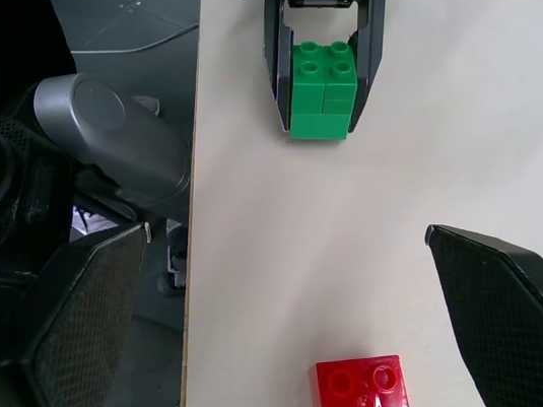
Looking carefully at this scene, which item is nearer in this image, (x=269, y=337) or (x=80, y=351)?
(x=80, y=351)

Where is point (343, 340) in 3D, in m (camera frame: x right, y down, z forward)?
(0.032, 0.060, 0.176)

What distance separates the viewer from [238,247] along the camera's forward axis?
0.650ft

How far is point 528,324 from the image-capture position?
0.216 ft

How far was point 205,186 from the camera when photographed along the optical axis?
212mm

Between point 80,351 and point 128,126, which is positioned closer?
point 80,351

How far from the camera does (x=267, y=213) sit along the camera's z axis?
0.21m

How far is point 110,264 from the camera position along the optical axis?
77 mm

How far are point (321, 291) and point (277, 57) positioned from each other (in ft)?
0.38

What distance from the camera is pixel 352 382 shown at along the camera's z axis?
140mm

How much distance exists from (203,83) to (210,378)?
0.552 ft

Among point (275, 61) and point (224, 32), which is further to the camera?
point (224, 32)

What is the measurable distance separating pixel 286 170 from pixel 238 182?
27 mm

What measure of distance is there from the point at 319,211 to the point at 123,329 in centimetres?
14.0

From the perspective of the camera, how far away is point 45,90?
36.7cm

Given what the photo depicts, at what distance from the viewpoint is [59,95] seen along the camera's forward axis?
36.4 centimetres

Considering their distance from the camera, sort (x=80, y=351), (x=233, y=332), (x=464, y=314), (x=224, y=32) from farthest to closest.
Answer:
1. (x=224, y=32)
2. (x=233, y=332)
3. (x=464, y=314)
4. (x=80, y=351)

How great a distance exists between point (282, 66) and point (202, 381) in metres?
0.15

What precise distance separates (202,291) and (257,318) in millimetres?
28

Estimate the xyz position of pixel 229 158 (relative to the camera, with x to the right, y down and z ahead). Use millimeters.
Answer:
(-23, -24, 220)

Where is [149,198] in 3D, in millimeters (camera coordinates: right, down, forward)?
(-141, -6, 461)

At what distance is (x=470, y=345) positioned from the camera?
0.266ft

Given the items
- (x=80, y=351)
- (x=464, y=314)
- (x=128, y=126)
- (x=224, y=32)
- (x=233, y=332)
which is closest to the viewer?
(x=80, y=351)
